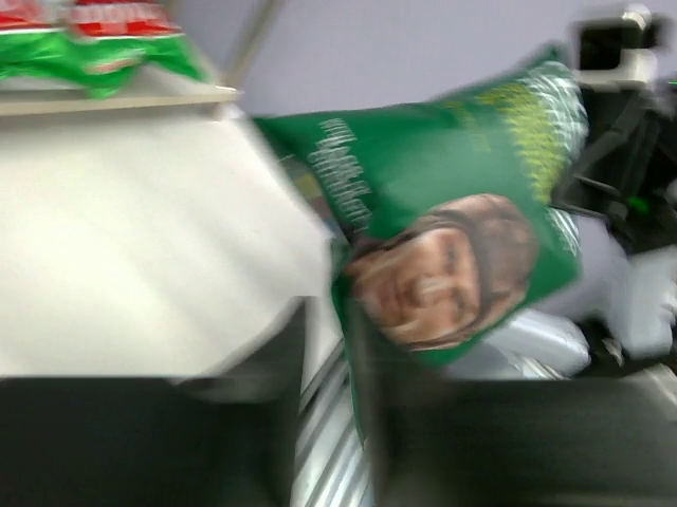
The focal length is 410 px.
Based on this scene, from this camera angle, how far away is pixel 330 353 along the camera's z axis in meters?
0.52

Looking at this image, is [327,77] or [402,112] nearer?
[402,112]

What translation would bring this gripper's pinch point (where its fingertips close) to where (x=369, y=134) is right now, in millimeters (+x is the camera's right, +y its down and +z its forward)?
(16, -78, 49)

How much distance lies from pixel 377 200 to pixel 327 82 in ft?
2.22

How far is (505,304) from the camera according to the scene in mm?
227

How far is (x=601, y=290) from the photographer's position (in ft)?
2.53

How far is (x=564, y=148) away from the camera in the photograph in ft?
0.82

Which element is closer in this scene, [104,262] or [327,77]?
[104,262]

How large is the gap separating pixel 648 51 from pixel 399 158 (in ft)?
0.82

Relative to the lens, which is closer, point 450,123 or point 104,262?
point 450,123

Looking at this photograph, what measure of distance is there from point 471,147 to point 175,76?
53.6 cm

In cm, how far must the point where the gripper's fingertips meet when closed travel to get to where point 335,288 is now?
6.0

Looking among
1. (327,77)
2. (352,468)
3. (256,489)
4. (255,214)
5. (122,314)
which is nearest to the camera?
(256,489)

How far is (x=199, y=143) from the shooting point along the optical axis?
2.115ft

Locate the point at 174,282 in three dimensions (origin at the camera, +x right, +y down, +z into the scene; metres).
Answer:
(-0.180, 0.027, 0.446)

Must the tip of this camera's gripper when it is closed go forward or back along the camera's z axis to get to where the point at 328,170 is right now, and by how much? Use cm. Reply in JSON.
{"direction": "forward", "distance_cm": 4.3}

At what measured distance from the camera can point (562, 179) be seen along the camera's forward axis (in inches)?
9.83

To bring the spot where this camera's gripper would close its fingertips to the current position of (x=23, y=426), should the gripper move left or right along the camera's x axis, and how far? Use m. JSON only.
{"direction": "left", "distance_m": 0.023}

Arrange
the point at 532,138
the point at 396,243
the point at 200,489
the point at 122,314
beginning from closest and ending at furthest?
the point at 200,489 → the point at 396,243 → the point at 532,138 → the point at 122,314

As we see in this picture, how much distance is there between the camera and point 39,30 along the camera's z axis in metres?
0.35

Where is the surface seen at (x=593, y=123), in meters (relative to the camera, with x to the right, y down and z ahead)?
(0.191, -0.101, 0.307)

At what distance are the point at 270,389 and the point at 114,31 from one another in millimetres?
495

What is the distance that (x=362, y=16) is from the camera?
2.389ft

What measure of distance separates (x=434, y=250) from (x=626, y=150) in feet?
0.69

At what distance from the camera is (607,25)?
0.31m

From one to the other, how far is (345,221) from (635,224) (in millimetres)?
345

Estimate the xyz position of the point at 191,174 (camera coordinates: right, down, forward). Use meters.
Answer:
(-0.210, -0.117, 0.583)
